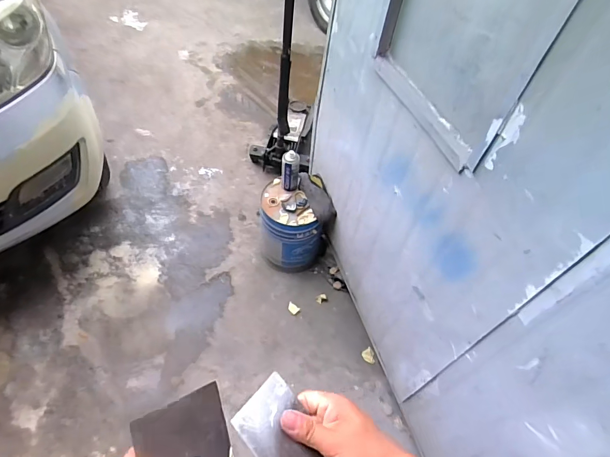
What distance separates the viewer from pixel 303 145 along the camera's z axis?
2374 millimetres

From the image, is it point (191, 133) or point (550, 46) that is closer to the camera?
point (550, 46)

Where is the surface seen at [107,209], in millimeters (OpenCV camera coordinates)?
(-1006, -96, 1910)

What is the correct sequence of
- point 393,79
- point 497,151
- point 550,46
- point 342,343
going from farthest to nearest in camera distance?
point 342,343 > point 393,79 > point 497,151 > point 550,46

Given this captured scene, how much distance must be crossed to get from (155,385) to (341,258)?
878mm

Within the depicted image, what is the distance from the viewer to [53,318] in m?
1.553

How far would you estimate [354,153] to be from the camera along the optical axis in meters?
1.266

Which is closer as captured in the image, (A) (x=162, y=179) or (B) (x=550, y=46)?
(B) (x=550, y=46)

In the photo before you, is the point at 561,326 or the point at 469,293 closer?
the point at 561,326

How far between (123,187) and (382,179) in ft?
4.919

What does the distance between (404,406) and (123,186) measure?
1.710 m

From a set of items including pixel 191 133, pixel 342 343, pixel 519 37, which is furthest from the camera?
pixel 191 133

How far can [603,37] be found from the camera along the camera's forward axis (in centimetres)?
49.1

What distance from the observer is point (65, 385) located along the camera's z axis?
1.389 metres

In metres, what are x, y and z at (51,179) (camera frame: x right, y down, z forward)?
(-0.871, -0.170, 1.279)

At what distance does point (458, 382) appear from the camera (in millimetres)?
990

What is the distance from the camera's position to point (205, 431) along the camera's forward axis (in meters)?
0.287

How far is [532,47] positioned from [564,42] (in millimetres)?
59

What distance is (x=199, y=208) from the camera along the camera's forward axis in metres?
1.994

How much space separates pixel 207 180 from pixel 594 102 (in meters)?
1.834

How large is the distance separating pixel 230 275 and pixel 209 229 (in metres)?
0.296

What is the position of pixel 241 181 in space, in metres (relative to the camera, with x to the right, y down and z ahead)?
(-0.378, -0.278, 2.254)

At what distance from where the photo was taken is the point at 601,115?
0.515 metres
